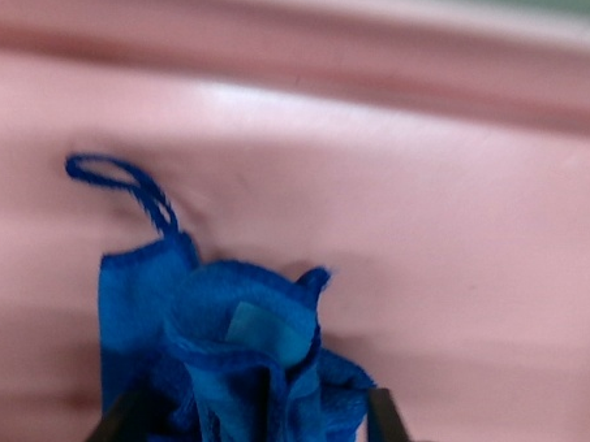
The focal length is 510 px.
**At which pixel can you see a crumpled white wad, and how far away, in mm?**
The camera can't see the crumpled white wad from here.

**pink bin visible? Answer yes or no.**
Yes.

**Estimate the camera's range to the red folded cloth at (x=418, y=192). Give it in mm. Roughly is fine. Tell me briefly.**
I can't answer that: there isn't a red folded cloth in the photo.

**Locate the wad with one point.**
(x=233, y=341)

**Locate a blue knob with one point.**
I don't see any blue knob in this image.

